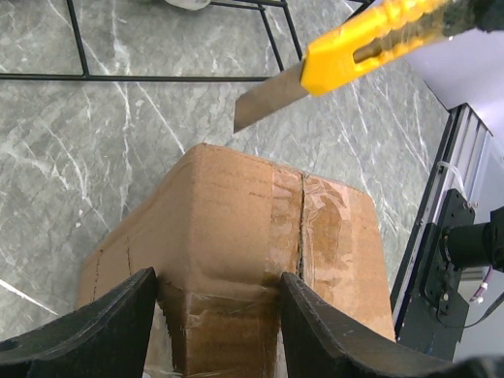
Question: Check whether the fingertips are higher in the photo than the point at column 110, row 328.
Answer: Yes.

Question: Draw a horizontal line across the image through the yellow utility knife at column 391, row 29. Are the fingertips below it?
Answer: Yes.

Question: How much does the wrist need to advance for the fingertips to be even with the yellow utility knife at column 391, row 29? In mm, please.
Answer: Looking down the gripper's axis, the fingertips are behind the yellow utility knife by 38 mm.

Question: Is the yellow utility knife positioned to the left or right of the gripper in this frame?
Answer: For alignment with the yellow utility knife, the direction of travel is right.

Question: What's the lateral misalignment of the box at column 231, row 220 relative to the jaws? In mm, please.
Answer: With respect to the gripper tips, the lateral displacement of the box is 6 mm right.

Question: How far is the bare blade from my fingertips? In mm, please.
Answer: From the fingertips, the distance to the bare blade comes to 74 mm.

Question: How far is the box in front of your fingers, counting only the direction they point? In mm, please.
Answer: Only counting the approach direction, the box is forward of the fingertip plane by 10 mm.

